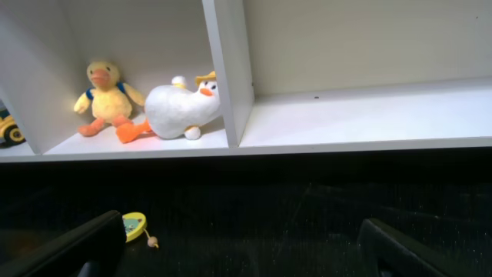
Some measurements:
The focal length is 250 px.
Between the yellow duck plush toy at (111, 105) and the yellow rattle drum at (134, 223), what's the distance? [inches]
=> That's roughly 8.5 in.
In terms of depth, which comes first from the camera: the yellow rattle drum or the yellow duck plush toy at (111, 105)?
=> The yellow rattle drum, by the look of it.
